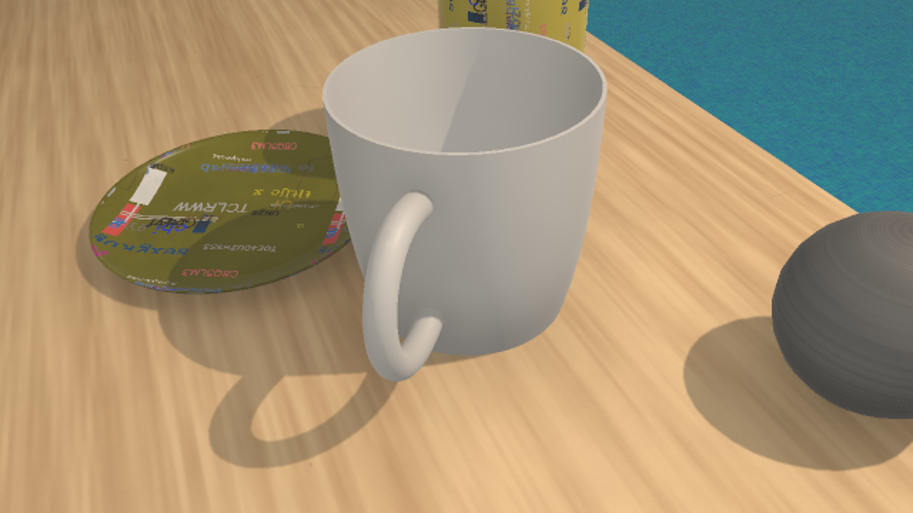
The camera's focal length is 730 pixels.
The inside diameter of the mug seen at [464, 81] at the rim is 92 mm.
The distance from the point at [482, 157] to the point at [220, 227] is 173 mm.
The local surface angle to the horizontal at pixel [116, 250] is 21°.
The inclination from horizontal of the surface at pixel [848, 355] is 78°.
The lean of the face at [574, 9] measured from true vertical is 0°.
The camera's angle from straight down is 51°.
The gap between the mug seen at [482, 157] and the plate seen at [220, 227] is 12 mm.
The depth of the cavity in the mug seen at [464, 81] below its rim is 87 mm.
